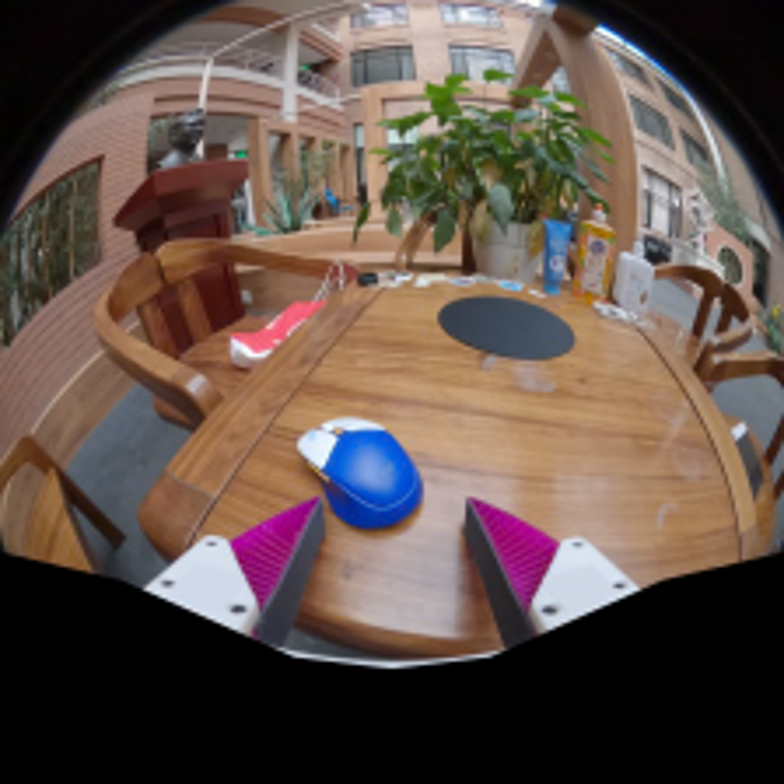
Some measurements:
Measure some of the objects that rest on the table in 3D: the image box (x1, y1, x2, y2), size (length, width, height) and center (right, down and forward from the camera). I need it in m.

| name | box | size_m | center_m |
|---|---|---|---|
| blue and white mouse | [298, 416, 424, 528] | [0.094, 0.058, 0.037] | [-0.024, 0.055, 0.212] |

